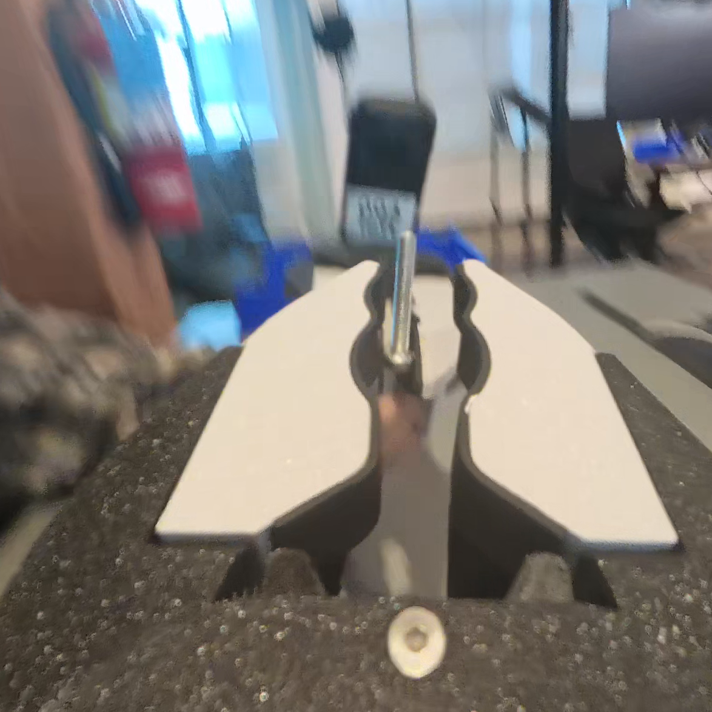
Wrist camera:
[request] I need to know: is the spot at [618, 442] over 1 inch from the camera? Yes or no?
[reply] yes
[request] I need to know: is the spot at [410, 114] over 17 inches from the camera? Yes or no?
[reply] no
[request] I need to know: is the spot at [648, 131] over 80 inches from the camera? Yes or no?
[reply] yes
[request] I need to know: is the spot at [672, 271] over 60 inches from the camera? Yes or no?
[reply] yes
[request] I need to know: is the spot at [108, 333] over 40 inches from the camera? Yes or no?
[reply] no
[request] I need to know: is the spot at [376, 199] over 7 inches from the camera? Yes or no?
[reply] yes
